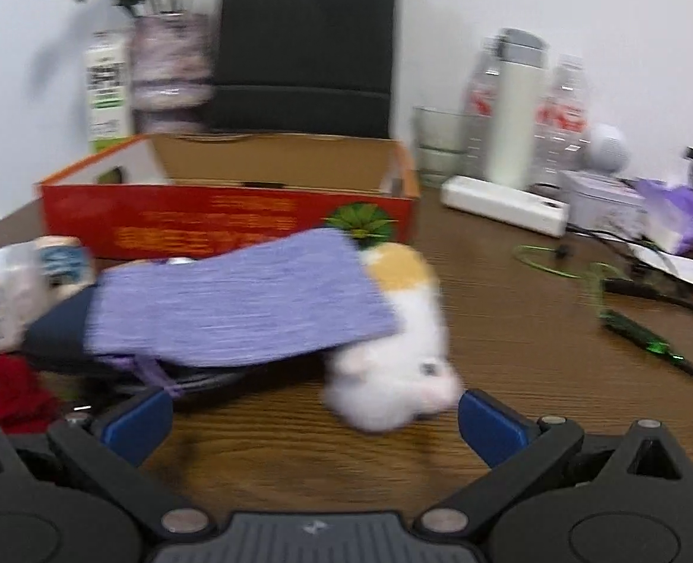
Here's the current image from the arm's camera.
Q: Which sits closer to the camera, the spot at pixel (678, 291) or the plush toy at (399, 351), in this frame?
A: plush toy at (399, 351)
Q: From where this photo was taken, how far away is the purple cloth at (239, 301) in millimetres? No need to be exact. Number only.
A: 214
Q: Identify whichever of the spot at pixel (524, 1) and the spot at pixel (107, 477) lies farther from the camera.
A: spot at pixel (524, 1)
Q: Check whether the distance from the camera to the spot at pixel (379, 462) is below 100 mm.
A: No
Q: Is it more than 200 mm from the camera to the spot at pixel (322, 49)?
A: Yes
Q: Does the spot at pixel (578, 445) or the spot at pixel (120, 135) sit farther from the camera?
A: spot at pixel (120, 135)
Q: Measure the straight-line distance from the purple cloth at (239, 301) to the spot at pixel (379, 462). Measure in millimetres. No need to be exact. Number only.
A: 103
